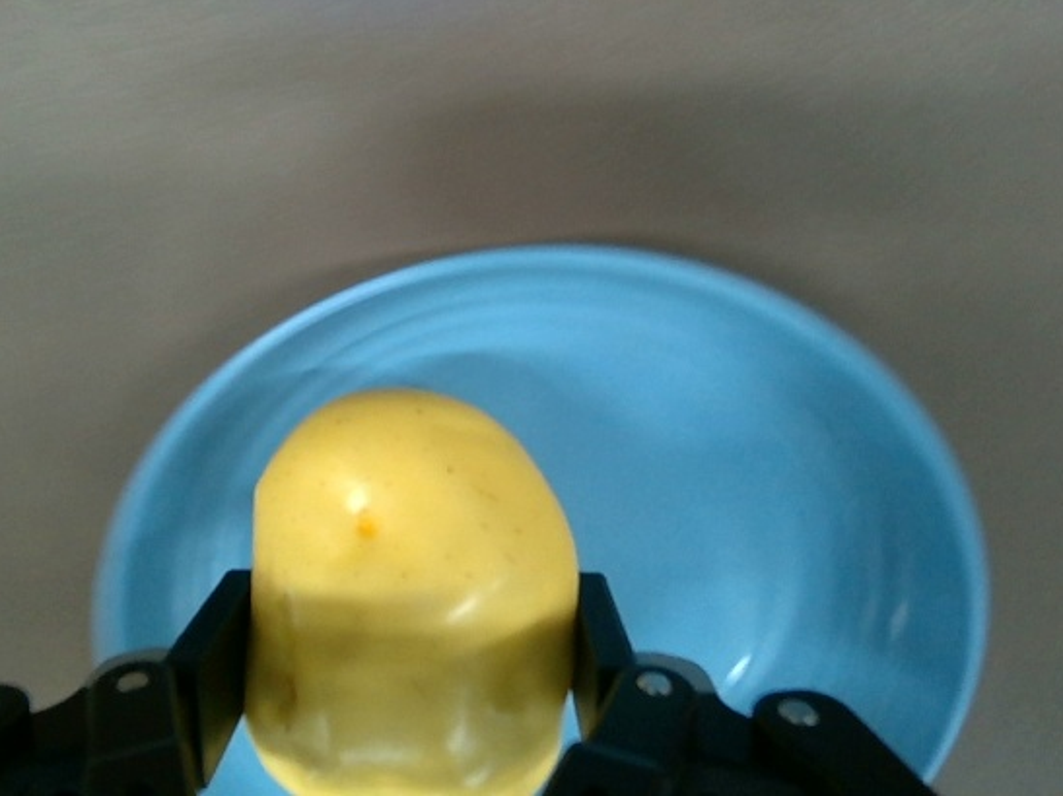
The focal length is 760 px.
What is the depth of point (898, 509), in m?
0.176
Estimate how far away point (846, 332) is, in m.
0.176
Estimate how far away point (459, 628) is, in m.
0.125
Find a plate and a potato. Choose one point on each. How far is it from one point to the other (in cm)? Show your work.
Plate: pixel (776, 486), depth ≈ 18.1 cm
Potato: pixel (412, 593), depth ≈ 12.5 cm
Difference across the image ≈ 8.4 cm
Depth difference = 18.1 - 12.5 = 5.6 cm
Straight-line distance = √(difference across the image² + depth difference²) = √(8.4² + 5.6²) = 10.1 cm
